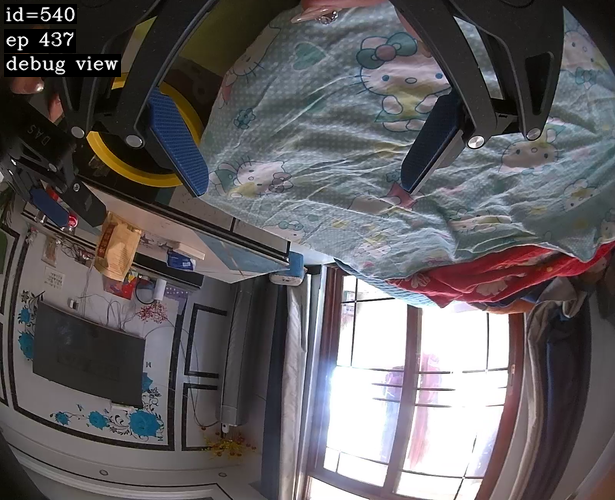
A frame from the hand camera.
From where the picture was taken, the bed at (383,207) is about 1.1 feet away.
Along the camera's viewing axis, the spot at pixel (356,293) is 7.1 feet out.
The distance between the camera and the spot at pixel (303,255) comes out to 6.9 feet.
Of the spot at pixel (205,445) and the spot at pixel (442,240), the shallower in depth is the spot at pixel (442,240).
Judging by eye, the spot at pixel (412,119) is 0.6 feet from the camera.
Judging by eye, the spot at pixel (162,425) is 5.4 feet from the camera.
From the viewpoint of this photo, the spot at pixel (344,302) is 7.2 feet away.
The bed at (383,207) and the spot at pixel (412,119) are 0.5 feet apart.
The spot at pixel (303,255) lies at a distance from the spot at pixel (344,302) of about 2.0 feet.
